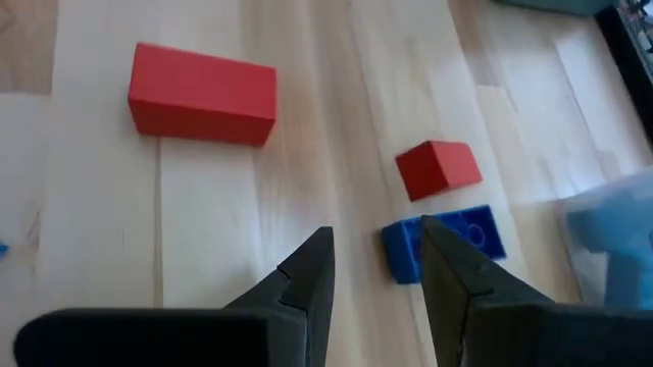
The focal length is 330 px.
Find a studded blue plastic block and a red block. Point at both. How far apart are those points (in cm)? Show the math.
Studded blue plastic block: at (470, 222), depth ≈ 18.9 cm
Red block: at (202, 97), depth ≈ 14.1 cm
Difference across the image ≈ 14.8 cm
Depth difference = 18.9 - 14.1 = 4.8 cm
Distance = √(difference across the image² + depth difference²) = √(14.8² + 4.8²) = 15.6 cm
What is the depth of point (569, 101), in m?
0.302
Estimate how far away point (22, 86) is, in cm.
14.3
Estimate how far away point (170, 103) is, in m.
0.135
